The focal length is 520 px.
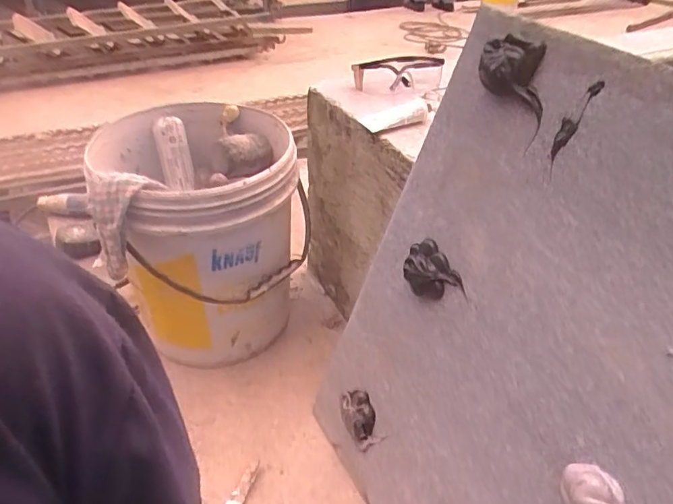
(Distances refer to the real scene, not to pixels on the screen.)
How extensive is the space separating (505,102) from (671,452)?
1.061 ft

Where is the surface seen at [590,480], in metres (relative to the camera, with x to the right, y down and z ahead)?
(0.201, 0.181, 0.410)

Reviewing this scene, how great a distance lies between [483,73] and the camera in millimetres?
494

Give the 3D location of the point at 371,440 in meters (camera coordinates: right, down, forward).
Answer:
(0.045, 0.245, 0.672)

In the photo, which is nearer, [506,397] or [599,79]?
[599,79]

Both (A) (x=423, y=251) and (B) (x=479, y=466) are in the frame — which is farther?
(A) (x=423, y=251)

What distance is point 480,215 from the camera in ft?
1.698

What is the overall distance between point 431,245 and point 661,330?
24.0 centimetres

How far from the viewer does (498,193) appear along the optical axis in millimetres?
493

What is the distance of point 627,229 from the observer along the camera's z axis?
1.332 feet

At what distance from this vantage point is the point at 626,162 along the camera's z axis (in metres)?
0.402

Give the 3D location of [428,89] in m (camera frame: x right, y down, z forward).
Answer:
(0.149, -0.264, 0.839)

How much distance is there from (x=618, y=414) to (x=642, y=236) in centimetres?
14.3

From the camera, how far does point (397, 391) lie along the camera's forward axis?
0.633 m

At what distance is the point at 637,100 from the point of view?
397 mm

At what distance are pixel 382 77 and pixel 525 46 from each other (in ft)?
1.253

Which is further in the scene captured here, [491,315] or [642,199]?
[491,315]

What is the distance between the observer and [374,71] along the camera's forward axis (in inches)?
32.49

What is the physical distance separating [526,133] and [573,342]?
0.619ft

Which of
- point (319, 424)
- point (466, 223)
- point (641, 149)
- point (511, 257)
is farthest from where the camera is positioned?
point (319, 424)

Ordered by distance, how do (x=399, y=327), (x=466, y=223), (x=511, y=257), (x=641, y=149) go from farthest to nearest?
1. (x=399, y=327)
2. (x=466, y=223)
3. (x=511, y=257)
4. (x=641, y=149)

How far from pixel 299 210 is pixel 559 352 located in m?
0.777

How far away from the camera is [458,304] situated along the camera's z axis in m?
0.549
